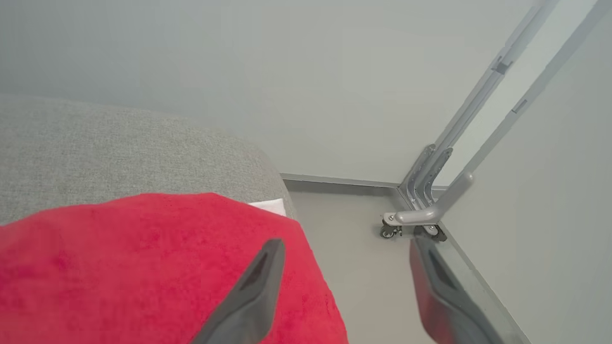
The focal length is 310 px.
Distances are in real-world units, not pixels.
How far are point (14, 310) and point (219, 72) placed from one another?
1.747 ft

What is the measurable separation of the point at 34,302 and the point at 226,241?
0.278 ft

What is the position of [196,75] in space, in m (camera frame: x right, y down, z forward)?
(-0.192, -0.171, 0.597)

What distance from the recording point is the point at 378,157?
0.87m

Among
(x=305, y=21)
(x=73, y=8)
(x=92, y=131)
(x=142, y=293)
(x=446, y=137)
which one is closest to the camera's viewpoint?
(x=142, y=293)

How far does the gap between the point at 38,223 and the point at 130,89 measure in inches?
19.22

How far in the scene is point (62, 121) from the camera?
31.9 centimetres

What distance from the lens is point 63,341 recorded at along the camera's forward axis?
12.7 centimetres

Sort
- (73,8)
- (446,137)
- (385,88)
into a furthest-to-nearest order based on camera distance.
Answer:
1. (446,137)
2. (385,88)
3. (73,8)

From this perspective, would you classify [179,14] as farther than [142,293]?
Yes

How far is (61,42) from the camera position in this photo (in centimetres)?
51.4

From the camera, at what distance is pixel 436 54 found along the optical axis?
69.1cm

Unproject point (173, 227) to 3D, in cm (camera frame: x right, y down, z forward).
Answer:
(-7.2, 3.1, 17.9)

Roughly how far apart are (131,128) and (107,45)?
27.9 centimetres

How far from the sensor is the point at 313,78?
2.161ft

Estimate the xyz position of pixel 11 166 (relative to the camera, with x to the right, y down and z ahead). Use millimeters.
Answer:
(-219, -3, 252)

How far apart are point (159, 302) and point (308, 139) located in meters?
0.64

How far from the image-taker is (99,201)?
247mm

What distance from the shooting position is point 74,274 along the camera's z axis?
0.14 meters

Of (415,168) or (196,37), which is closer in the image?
(196,37)

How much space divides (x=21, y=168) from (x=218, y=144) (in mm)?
169

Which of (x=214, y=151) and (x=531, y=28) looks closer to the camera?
(x=214, y=151)

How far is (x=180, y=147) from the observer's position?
340mm
